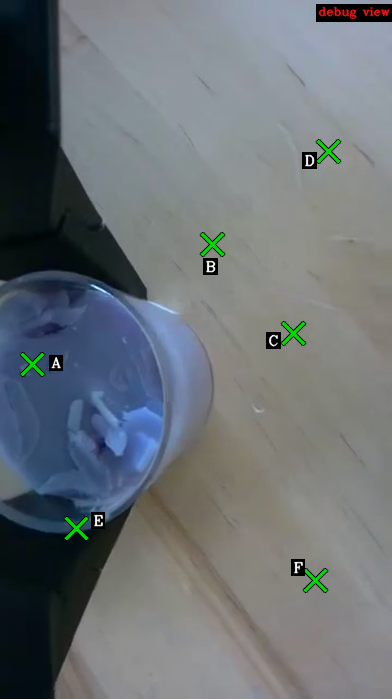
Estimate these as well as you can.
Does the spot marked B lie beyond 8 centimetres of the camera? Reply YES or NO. YES.
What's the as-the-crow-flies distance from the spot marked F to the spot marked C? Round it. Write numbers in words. Seven centimetres.
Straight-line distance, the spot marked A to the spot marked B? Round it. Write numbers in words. Six centimetres.
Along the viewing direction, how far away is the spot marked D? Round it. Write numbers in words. Nine centimetres.
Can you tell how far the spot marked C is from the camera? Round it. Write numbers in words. Ten centimetres.
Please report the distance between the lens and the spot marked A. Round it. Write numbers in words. Eight centimetres.
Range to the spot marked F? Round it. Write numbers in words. Nine centimetres.
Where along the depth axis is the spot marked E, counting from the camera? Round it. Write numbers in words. Seven centimetres.
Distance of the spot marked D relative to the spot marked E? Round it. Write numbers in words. Eleven centimetres.
